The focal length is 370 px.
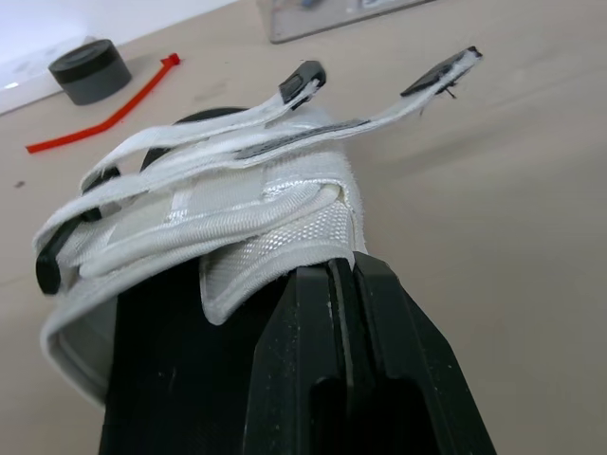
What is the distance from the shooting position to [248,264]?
9.7cm

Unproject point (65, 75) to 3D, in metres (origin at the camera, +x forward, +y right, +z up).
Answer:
(0.359, -0.232, 0.150)

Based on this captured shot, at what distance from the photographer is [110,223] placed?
11.8 centimetres

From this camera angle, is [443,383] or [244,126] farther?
[244,126]

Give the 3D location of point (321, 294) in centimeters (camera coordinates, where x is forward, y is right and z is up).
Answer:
(7.1, 0.4, -1.3)

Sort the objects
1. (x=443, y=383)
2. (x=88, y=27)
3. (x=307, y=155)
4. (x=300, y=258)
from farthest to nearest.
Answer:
(x=88, y=27) → (x=307, y=155) → (x=300, y=258) → (x=443, y=383)

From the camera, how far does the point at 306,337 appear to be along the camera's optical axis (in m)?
0.062

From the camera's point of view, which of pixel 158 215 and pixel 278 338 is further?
pixel 158 215

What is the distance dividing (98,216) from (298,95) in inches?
3.30

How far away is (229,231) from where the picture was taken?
98 mm

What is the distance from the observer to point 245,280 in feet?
0.316

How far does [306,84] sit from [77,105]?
358 mm

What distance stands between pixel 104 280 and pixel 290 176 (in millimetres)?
63

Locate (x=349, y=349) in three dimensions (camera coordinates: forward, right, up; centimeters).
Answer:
(6.2, 0.8, -2.0)

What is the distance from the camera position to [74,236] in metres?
0.119

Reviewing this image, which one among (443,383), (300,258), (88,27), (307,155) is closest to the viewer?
(443,383)

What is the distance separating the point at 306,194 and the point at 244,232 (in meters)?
0.020

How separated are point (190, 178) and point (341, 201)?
50 millimetres

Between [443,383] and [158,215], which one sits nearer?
[443,383]

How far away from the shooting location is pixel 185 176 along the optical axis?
0.119 meters

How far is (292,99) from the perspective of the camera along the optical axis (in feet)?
0.470

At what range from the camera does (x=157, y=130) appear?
158 mm
